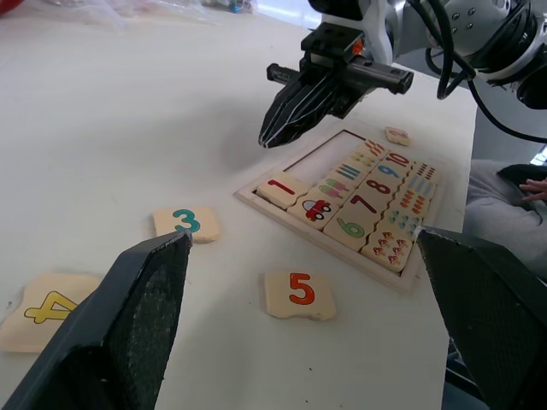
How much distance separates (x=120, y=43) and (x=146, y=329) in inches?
17.99

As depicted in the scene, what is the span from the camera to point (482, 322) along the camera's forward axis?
0.070 meters

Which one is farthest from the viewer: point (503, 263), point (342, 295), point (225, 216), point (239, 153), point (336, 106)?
point (239, 153)

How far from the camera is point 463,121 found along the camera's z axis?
0.525 meters

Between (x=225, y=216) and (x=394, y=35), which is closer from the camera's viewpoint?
(x=225, y=216)

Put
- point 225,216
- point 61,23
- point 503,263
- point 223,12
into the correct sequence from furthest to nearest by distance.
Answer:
point 223,12
point 61,23
point 225,216
point 503,263

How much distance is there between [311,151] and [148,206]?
6.47 inches

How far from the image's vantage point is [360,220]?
0.787 feet

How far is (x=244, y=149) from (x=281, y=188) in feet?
0.206

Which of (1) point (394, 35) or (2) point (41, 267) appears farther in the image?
(1) point (394, 35)

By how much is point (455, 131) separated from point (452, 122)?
0.115ft

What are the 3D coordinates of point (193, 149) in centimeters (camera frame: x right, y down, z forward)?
(-6.5, -4.5, 26.9)

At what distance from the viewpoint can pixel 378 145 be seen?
1.165 ft

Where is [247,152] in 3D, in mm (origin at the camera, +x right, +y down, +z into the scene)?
(-23, -46, 287)

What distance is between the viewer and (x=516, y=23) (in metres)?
0.278

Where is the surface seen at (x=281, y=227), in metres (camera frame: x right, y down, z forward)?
(0.004, 0.014, 0.222)

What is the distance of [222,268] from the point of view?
0.182m

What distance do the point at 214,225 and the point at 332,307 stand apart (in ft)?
0.271

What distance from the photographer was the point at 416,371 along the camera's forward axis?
0.162 meters

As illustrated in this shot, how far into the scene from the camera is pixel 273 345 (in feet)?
0.507

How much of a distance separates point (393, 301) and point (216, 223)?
114 millimetres

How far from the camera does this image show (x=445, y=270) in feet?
0.280

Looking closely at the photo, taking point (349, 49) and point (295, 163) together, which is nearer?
point (349, 49)
